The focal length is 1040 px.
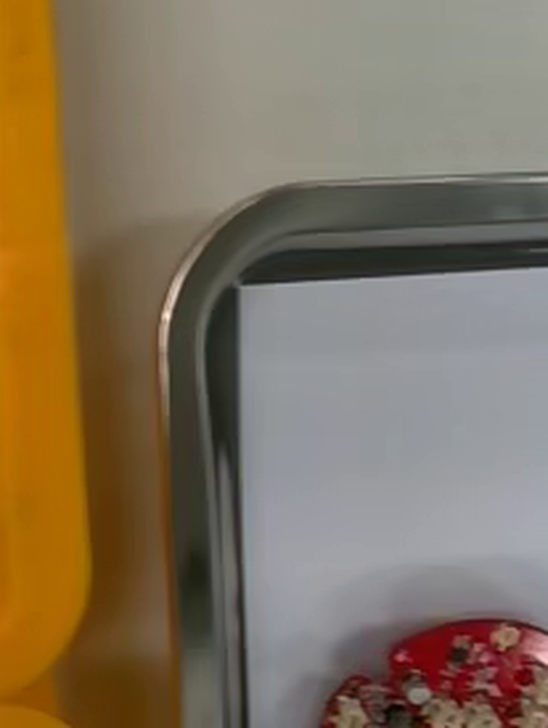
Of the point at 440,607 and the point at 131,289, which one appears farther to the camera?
the point at 440,607

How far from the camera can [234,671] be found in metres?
0.288

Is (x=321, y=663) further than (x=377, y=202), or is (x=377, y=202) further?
(x=321, y=663)

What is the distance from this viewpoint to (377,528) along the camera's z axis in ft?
0.976

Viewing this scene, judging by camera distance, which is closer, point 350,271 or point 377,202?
point 377,202

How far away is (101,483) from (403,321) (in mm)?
93

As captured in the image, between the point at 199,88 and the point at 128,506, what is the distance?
111 mm

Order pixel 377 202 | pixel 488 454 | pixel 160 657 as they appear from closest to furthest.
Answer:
pixel 377 202 → pixel 160 657 → pixel 488 454

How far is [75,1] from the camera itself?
265 millimetres

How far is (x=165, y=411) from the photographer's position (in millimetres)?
250

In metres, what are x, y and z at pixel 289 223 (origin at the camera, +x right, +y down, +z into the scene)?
(0.003, -0.033, 0.254)

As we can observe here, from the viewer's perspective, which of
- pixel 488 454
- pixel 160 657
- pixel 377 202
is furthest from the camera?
pixel 488 454

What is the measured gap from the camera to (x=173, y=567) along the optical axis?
0.831ft

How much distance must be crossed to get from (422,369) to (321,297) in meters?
0.036

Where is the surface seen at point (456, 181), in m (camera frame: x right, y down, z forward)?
(0.043, -0.044, 0.266)

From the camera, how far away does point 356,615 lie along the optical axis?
0.298 m

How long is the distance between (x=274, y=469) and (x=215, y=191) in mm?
76

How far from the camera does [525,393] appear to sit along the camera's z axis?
30.7cm

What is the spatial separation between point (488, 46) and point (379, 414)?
10.3cm

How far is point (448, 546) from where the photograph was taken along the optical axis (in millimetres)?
305

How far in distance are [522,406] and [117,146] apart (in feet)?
0.442

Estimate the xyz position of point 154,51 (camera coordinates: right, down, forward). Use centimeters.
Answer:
(-3.1, -7.9, 27.2)

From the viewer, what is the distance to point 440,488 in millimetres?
302
